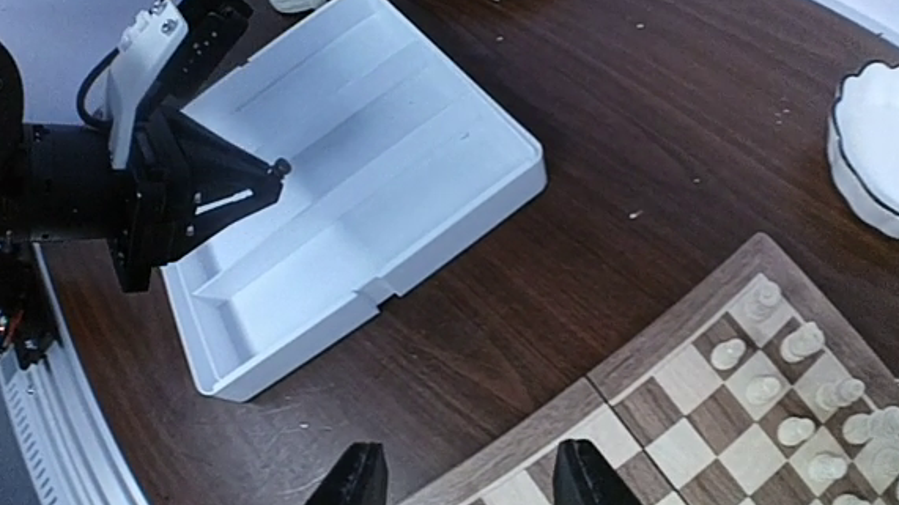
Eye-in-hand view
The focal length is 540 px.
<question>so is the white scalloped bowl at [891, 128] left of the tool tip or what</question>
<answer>no</answer>
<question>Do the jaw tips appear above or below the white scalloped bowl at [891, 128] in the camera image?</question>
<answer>below</answer>
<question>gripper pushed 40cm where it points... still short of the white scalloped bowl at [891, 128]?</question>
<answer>no</answer>
